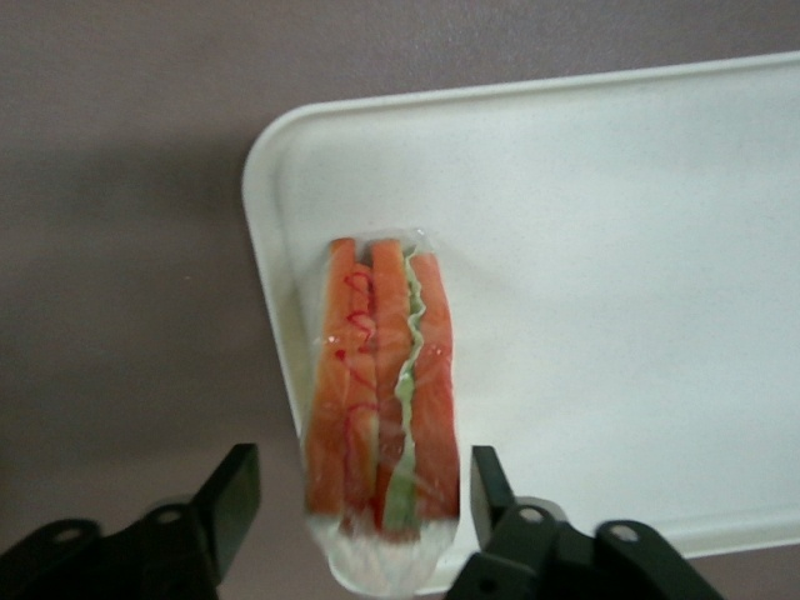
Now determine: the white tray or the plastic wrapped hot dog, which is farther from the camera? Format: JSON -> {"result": "white tray"}
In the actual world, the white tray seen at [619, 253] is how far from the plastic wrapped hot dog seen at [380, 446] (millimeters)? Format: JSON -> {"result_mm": 142}
